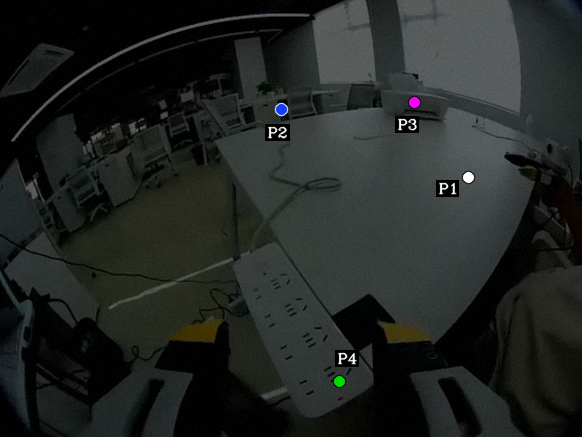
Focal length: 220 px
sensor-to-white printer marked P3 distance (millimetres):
1015
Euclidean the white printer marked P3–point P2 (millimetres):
2602
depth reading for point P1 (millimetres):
411
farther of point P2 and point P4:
point P2
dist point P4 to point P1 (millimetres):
550
